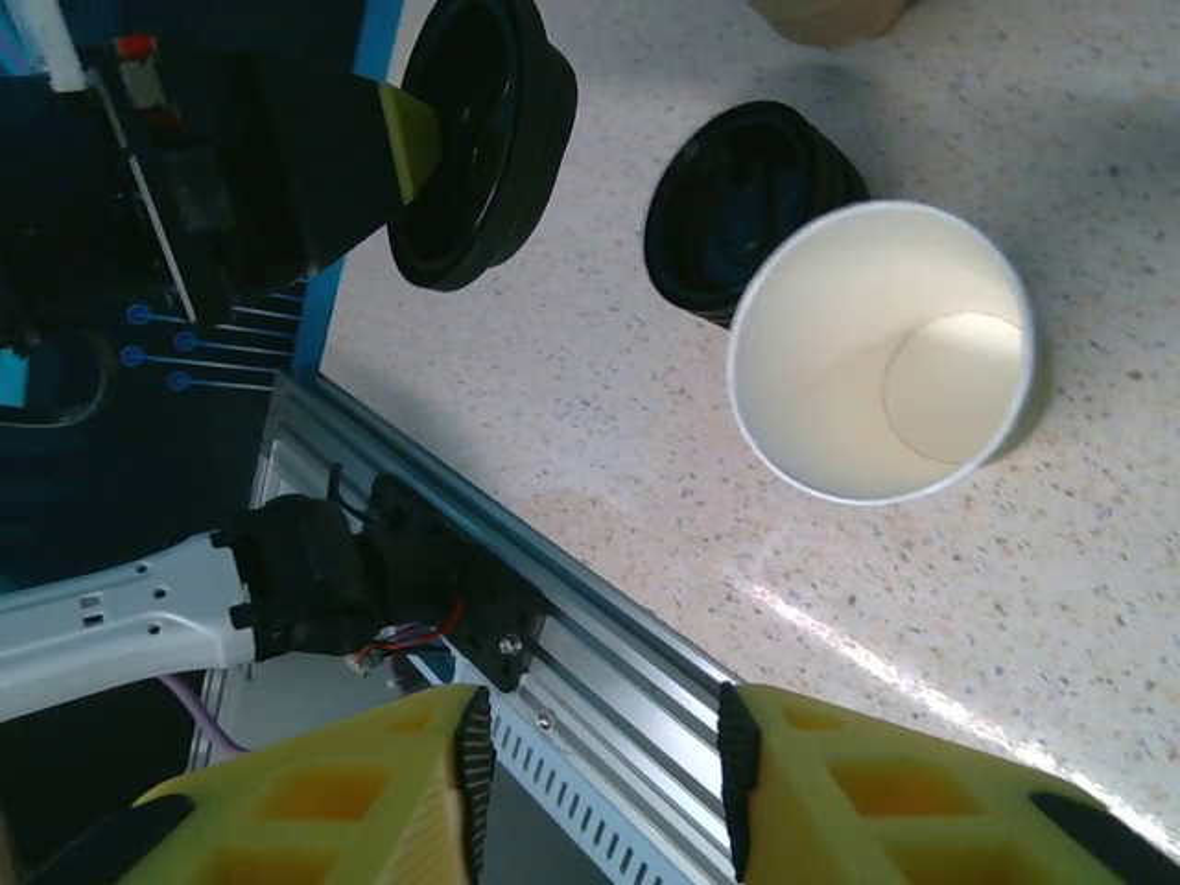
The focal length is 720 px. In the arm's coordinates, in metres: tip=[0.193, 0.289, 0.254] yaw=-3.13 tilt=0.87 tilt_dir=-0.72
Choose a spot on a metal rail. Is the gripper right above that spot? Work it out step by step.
Metal rail: at (590, 629)
Where the gripper would land: (1025, 571)
Error right in the picture ~ -0.227 m
Error up in the picture ~ -0.045 m
Picture right, in the arm's axes = (cos(yaw), sin(yaw)) = (cos(-3.13), sin(-3.13)) = (-1.000, -0.012)
Picture up, in the arm's axes = (-sin(yaw), cos(yaw)) = (0.012, -1.000)
Move = error right * picture right + error up * picture up = -0.227 * (-1.000, -0.012) + (-0.045) * (0.012, -1.000) = (0.226, 0.048) m
New position = tip + move = (0.193, 0.289) + (0.226, 0.048) = (0.419, 0.337) m
Length of the move = sqrt(0.226**2 + 0.048**2) = 0.231 m
Lined up (within 0.02 m)? 0.231 >= 0.02, so no
